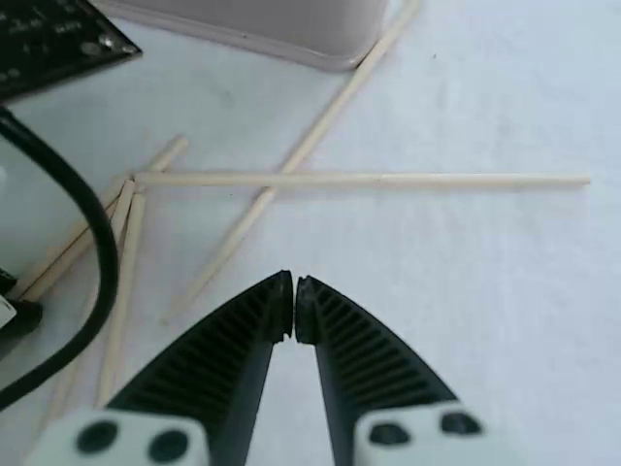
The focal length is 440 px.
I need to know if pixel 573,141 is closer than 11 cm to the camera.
Nope
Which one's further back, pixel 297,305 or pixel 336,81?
Pixel 336,81
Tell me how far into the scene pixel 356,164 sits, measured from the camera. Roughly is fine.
Approx. 20 cm
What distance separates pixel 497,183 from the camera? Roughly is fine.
Approx. 19 cm
